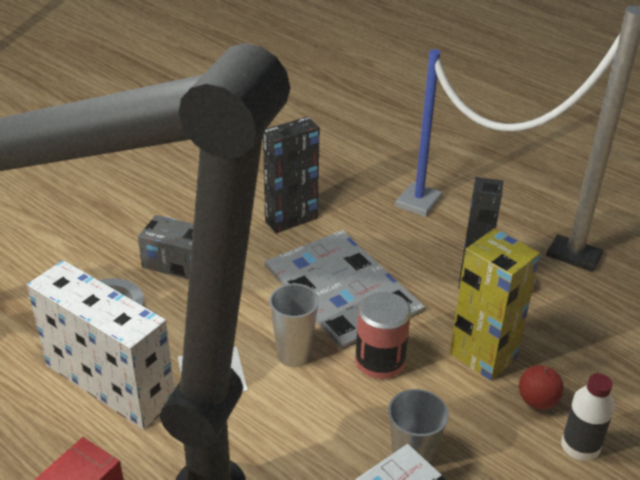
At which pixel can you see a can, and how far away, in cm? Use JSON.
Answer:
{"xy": [382, 335], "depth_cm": 125.7}

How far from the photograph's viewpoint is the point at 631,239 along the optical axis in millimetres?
1582

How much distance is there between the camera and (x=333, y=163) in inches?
68.74

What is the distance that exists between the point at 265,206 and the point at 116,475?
2.222 feet

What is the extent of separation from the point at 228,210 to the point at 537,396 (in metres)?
0.63

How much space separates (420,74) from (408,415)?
3.344 ft

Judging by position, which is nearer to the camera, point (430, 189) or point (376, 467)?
point (376, 467)

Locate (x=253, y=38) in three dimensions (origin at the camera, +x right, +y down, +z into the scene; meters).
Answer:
(-0.157, -0.475, 2.146)

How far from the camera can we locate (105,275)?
148.1cm

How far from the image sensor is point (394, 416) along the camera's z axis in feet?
3.91

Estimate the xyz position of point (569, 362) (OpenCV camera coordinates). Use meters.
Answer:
(0.370, 0.182, 1.351)

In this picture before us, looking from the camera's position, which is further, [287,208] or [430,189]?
[430,189]

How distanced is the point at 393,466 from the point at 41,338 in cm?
53.5

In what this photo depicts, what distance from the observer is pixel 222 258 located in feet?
2.79

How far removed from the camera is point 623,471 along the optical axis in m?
1.20

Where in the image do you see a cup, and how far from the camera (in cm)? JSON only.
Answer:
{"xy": [294, 328], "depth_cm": 127.1}

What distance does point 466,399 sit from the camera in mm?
1291

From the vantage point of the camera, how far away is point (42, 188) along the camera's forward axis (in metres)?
1.66

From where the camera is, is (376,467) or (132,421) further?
(132,421)
